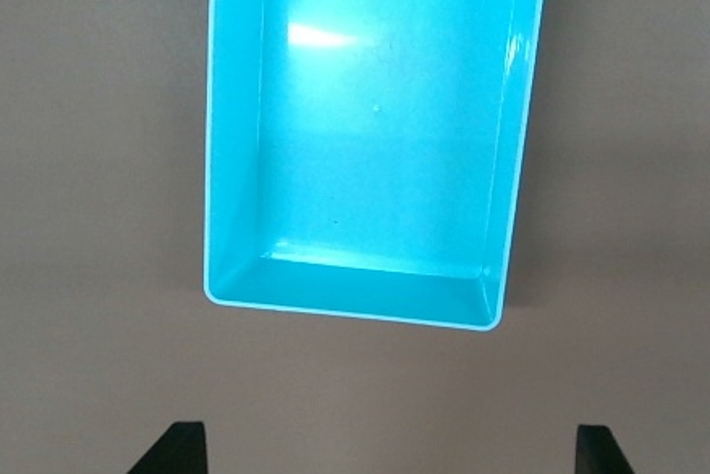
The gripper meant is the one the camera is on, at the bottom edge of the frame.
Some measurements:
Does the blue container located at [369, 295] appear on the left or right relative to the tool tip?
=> left
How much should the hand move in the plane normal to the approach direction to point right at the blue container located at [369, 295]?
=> left 1.7 inches, down 1.3 inches
